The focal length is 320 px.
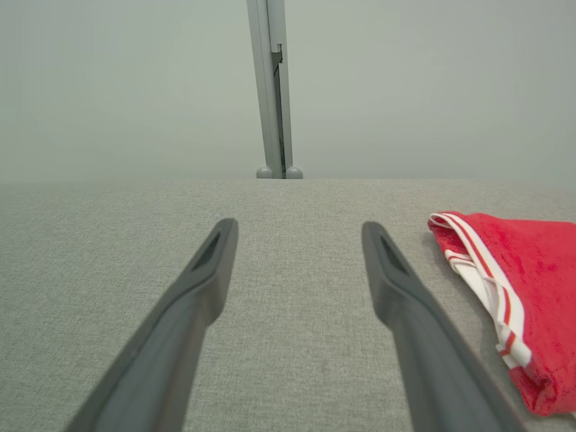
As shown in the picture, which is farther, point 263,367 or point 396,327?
point 263,367

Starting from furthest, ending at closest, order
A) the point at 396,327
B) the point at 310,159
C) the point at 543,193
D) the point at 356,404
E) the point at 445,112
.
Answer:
the point at 310,159, the point at 445,112, the point at 543,193, the point at 356,404, the point at 396,327

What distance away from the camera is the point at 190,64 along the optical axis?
2.077 ft

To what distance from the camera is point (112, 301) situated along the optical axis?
0.839 feet

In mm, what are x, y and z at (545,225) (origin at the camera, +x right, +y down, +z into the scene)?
(226, 9, 263)

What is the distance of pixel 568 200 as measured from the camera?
36.0cm

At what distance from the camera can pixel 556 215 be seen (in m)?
0.33

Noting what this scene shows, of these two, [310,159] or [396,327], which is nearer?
[396,327]

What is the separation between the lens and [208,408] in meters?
0.19

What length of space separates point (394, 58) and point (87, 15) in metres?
0.59

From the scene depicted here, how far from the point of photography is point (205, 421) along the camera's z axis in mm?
182

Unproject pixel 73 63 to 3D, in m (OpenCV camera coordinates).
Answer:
(-0.450, -0.320, 0.663)

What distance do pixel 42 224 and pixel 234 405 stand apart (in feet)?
1.07

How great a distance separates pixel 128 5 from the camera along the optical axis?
0.59 m

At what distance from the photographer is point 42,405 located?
0.20 meters

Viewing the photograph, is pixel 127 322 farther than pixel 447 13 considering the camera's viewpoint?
No

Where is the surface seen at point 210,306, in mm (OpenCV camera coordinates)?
(-20, 23, 83)

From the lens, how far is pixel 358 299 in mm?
241

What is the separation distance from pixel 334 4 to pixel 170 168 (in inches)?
19.93

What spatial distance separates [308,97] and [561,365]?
0.58 m

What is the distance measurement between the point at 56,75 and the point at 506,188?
0.87m

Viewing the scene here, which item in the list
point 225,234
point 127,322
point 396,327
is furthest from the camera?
point 127,322

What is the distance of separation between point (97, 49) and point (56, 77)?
0.13 m
